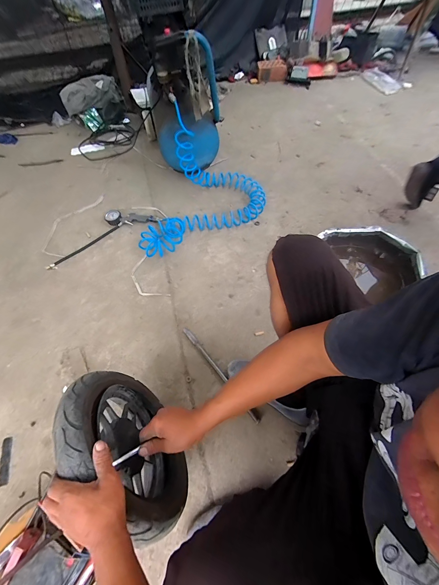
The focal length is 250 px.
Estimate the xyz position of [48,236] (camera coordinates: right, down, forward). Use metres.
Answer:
(-0.740, -0.242, 1.092)

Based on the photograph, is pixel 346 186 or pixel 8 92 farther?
pixel 8 92

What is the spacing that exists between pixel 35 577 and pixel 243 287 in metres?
0.865

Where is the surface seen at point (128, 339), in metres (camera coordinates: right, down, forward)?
(-0.310, 0.163, 0.860)

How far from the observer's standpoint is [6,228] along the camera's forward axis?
111.5 cm

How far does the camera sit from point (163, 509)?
462 millimetres

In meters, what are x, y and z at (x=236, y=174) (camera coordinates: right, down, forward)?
(0.075, -0.531, 1.139)

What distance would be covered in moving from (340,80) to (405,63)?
0.248m

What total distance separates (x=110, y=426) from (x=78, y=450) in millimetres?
138

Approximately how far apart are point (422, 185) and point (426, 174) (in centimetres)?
6.0

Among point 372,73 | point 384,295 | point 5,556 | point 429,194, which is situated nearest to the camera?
point 5,556

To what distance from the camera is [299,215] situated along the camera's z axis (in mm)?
1067

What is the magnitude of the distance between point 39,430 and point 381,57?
1899 mm

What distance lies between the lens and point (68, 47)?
1298 mm

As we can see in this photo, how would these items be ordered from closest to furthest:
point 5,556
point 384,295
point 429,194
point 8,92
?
point 5,556 → point 384,295 → point 429,194 → point 8,92

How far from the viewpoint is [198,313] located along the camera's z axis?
2.928 ft

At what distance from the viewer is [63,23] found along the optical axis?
1234mm

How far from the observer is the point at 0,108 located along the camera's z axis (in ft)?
4.730

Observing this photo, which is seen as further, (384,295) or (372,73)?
(372,73)

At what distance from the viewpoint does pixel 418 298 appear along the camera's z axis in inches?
10.04

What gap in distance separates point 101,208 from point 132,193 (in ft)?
0.512

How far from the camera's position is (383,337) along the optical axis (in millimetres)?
284
